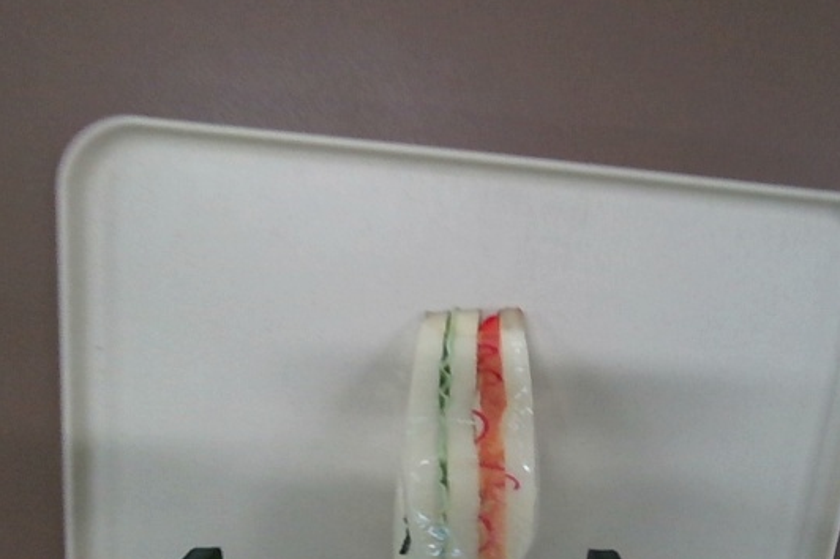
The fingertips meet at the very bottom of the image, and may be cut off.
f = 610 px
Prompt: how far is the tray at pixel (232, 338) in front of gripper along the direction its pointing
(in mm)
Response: 132

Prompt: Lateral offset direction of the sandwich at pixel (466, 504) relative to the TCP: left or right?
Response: right

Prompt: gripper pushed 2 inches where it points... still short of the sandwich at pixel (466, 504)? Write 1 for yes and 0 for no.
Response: 1

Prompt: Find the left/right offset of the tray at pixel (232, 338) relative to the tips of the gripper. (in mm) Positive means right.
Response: -91

